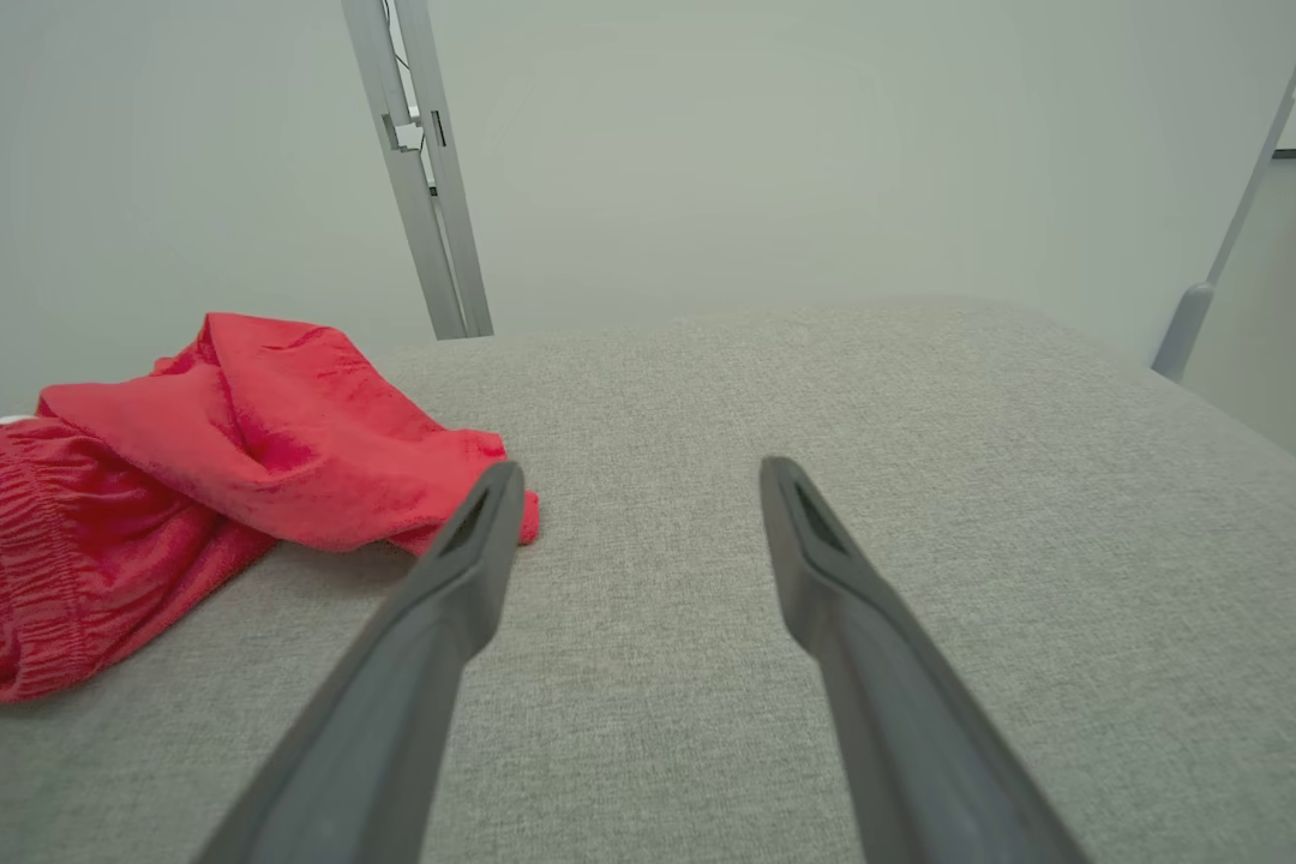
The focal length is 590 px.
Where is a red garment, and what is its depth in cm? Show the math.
Pixel: (259, 445)
Edge pixels: (107, 384), (191, 607)
Size in the image = √((191 - 107)² + (607 - 384)²) = 238 px
Physical size ≈ 9.5 cm
Distance from the camera = focal length · physical size / size in the image = 590 · 9.5 / 238 = 23.6 cm
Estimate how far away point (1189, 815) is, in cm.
15.5
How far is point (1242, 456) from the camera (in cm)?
27.7
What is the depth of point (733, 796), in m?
0.170
